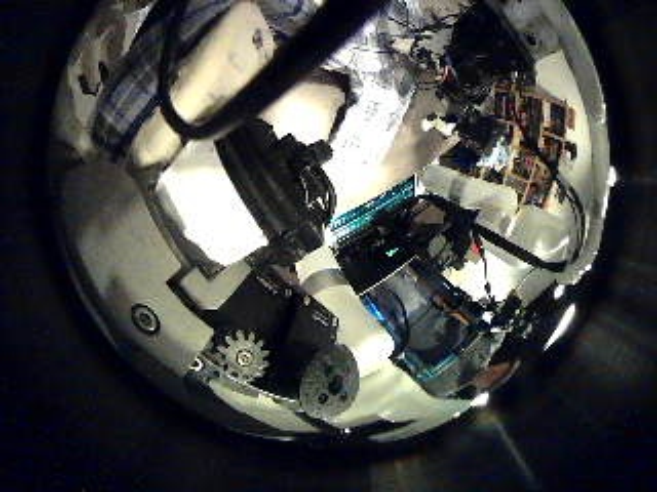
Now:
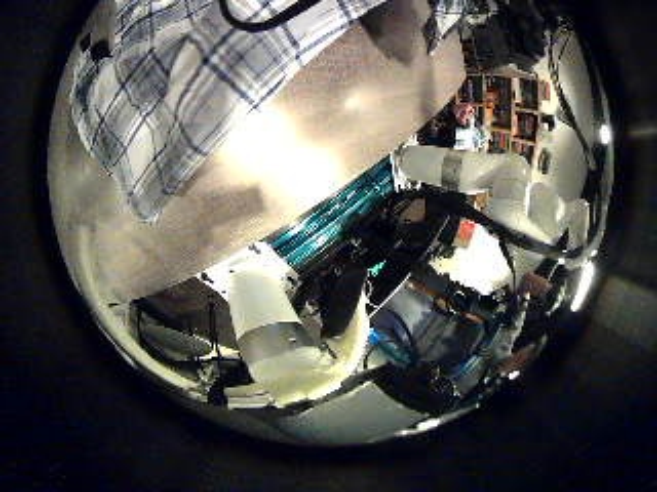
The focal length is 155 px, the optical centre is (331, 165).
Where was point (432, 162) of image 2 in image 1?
[444, 181]
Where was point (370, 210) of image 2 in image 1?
[394, 208]
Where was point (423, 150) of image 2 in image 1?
[440, 170]
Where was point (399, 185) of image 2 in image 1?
[418, 193]
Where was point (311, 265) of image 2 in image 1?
[346, 241]
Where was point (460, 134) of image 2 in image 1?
[487, 151]
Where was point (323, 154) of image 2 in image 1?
[376, 174]
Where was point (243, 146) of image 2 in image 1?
[342, 169]
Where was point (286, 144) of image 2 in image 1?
[361, 169]
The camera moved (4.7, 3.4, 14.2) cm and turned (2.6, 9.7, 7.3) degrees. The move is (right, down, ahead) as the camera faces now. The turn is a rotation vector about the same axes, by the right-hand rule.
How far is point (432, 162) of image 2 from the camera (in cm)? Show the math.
In image 1: (444, 181)
Lens distortion: too large to triangulate
Depth by eye ≈ 30.9 cm
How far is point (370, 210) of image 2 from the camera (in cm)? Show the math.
In image 1: (394, 208)
Lens distortion: small
With the camera's turn undone = (394, 208) rotated by (-2.6, -9.7, -7.3) degrees = (371, 207)
Disparity in y = 207 - 210 = -3 px, too small to triangulate
Depth by eye ≈ 37.5 cm
